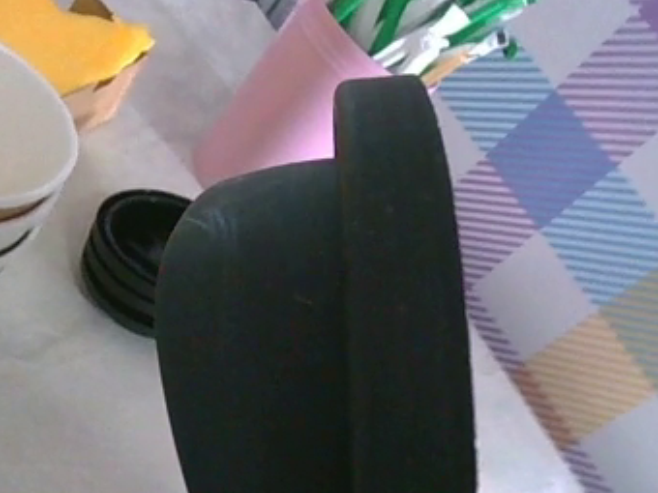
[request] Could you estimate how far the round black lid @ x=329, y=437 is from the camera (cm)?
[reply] 6 centimeters
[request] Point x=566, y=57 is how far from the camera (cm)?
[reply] 66 centimeters
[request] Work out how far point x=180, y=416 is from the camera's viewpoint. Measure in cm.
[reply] 7 centimeters
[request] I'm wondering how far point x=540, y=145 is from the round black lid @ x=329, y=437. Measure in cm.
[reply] 65 centimeters
